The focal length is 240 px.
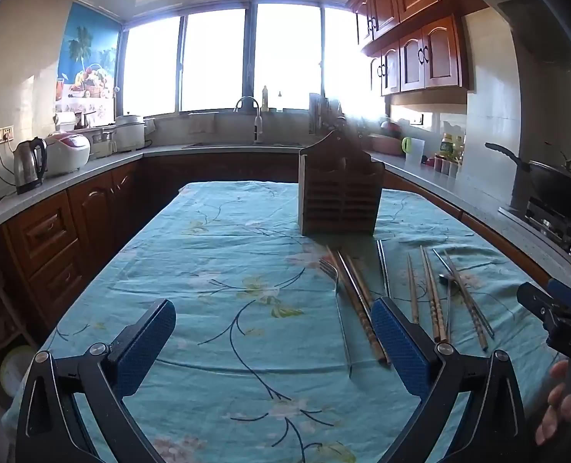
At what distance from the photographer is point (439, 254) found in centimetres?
36.3

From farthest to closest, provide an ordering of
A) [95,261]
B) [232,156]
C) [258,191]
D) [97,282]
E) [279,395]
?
1. [232,156]
2. [95,261]
3. [258,191]
4. [97,282]
5. [279,395]

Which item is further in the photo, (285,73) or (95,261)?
(285,73)

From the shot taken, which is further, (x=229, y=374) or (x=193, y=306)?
(x=193, y=306)

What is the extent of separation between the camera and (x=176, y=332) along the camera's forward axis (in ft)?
0.64

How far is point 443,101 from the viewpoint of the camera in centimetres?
107.4

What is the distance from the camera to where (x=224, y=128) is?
1742 mm

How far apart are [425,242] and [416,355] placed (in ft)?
1.35

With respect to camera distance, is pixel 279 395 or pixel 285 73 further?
pixel 285 73

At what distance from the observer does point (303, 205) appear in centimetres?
39.5

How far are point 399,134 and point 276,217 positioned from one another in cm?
167.1

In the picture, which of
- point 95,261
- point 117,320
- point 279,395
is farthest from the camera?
point 95,261

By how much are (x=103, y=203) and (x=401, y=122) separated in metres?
2.24

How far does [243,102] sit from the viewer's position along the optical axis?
1.71 m

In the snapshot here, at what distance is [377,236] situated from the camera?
0.42 m

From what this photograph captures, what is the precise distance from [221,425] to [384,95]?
6.387 feet

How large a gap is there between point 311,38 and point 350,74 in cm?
50.0

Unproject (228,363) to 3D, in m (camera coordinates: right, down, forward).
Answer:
(-0.046, 0.112, 0.174)

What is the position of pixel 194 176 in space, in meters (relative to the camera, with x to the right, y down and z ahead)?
(-0.562, -0.345, 1.372)

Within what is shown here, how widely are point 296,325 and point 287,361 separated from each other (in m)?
0.05

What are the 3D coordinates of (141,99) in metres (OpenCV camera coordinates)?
(-1.365, -1.276, 1.709)

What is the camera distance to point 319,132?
5.447 ft

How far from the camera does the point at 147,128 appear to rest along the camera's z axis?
5.357 feet
